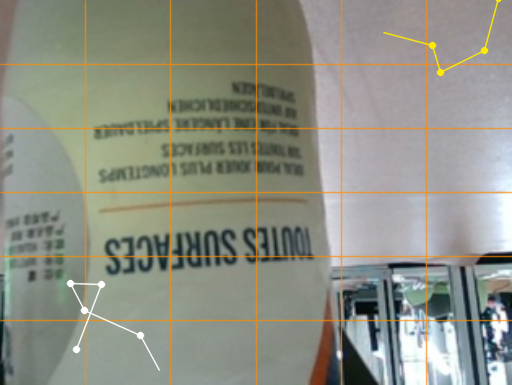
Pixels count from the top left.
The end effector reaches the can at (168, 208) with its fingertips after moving 0.0 inches to the left, 2.1 inches up and 2.0 inches back.
